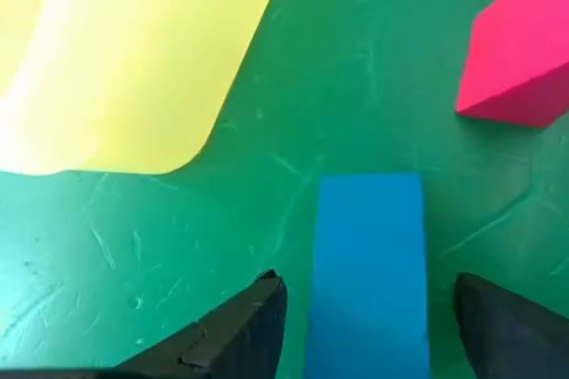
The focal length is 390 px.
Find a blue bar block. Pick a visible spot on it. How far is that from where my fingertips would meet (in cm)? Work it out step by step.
Where the fingertips would meet: pixel (373, 289), depth ≈ 11.0 cm
Blue bar block: pixel (367, 296), depth ≈ 9.3 cm
Forward = object depth − fingertip depth = 9.3 − 11.0 = -1.7 cm
Right of the fingertips ≈ -0.3 cm
Down from the fingertips ≈ -0.1 cm
Total distance = √(forward² + right² + down²) = √((-1.7)² + (-0.3)² + (-0.1)²) = 1.7 cm
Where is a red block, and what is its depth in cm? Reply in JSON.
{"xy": [551, 54], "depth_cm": 7.5}
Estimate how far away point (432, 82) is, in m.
0.111
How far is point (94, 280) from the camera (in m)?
0.128
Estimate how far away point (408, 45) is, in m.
0.113
